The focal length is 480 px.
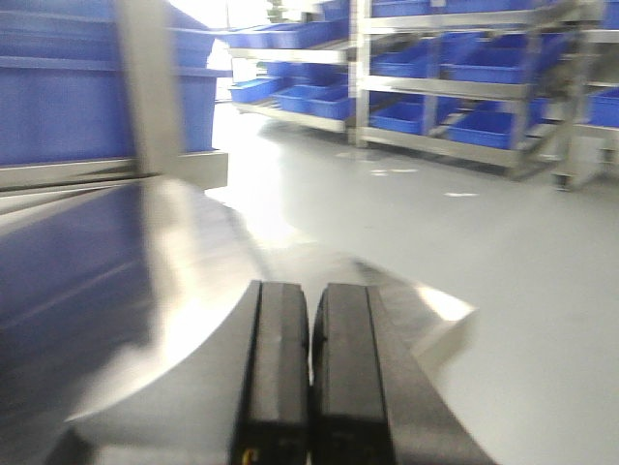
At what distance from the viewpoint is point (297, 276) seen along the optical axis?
482 mm

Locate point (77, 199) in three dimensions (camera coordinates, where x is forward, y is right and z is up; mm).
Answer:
(736, -342, 17)

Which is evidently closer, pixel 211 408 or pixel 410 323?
pixel 211 408

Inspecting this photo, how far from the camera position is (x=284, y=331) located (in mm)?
97

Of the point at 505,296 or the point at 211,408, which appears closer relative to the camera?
the point at 211,408

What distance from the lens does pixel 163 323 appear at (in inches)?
16.06

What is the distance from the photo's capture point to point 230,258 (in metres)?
0.523

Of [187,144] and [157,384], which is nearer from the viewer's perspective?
[157,384]

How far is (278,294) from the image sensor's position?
0.363ft

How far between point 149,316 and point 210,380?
36.4 cm

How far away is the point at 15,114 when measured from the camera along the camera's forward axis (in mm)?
757

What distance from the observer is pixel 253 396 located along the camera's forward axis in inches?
3.08

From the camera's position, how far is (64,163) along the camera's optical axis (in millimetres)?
786

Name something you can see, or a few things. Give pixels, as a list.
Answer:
- steel table (117, 292)

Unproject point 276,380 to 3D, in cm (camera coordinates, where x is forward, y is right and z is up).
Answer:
(8.2, -0.4, -2.9)

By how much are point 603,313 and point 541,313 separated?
0.179 metres

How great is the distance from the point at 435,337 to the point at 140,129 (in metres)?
0.613
